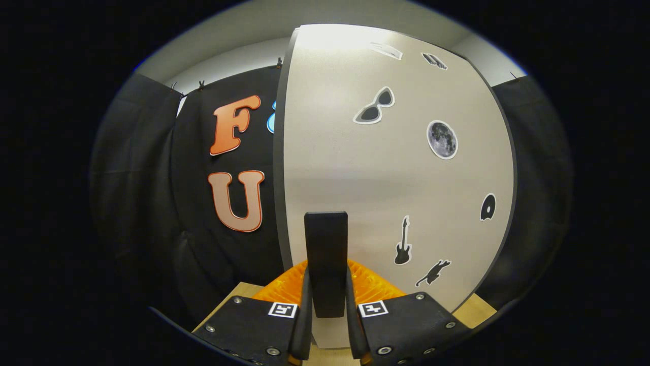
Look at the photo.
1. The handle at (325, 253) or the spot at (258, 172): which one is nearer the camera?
The handle at (325, 253).
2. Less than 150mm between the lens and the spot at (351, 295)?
Yes.
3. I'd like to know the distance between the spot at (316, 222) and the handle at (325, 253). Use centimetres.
About 3.1cm.
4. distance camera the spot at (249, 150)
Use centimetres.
About 64.8cm.
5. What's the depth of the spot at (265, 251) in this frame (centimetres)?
About 67.4cm.
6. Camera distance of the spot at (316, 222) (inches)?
About 4.7in.
